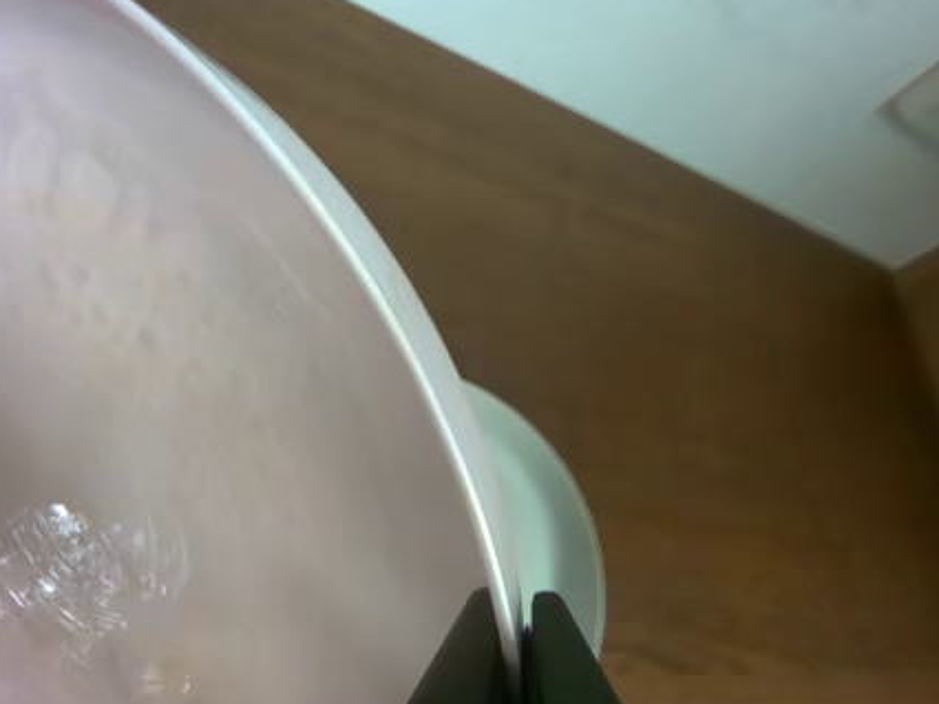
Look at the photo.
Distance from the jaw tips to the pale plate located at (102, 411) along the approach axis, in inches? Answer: 1.5 in
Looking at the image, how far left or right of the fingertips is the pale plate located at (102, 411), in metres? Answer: 0.072 m to the left
